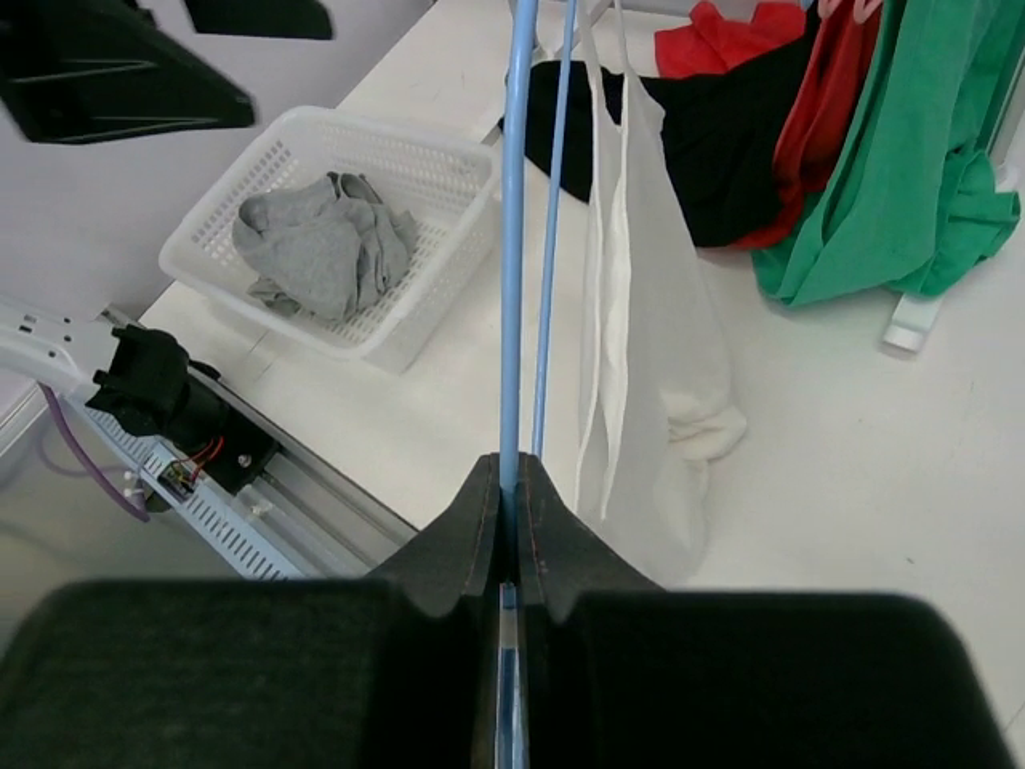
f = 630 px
Operator: If the photo were flipped horizontally, which side would the red garment at x=710, y=47 be on, right or left?
Robot: left
Operator: Suppose the arm on whichever side of the frame is closer handles the red garment at x=710, y=47. Is that the right-side arm?
Robot: yes
